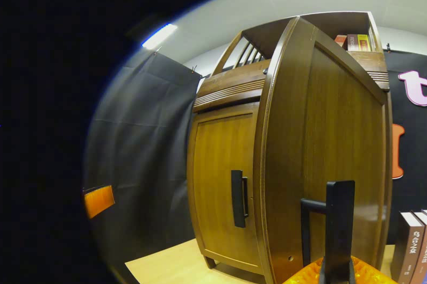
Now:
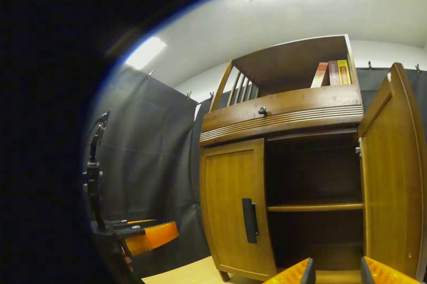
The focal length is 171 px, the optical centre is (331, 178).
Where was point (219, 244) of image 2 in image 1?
[204, 225]
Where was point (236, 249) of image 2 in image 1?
[223, 233]
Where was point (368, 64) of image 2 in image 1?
[387, 46]
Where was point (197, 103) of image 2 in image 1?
[202, 77]
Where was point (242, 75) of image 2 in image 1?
[251, 46]
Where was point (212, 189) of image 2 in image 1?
[201, 160]
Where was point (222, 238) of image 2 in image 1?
[207, 218]
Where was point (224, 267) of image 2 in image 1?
[209, 252]
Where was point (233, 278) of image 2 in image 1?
[218, 265]
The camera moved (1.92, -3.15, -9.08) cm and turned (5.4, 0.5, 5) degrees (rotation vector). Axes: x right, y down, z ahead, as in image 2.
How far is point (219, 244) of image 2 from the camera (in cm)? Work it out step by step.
Match in image 1: (204, 225)
Lens distortion: too large to triangulate
Estimated depth ≈ 47.6 cm
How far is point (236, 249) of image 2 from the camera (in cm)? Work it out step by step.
Match in image 1: (223, 233)
Lens distortion: too large to triangulate
Estimated depth ≈ 47.0 cm
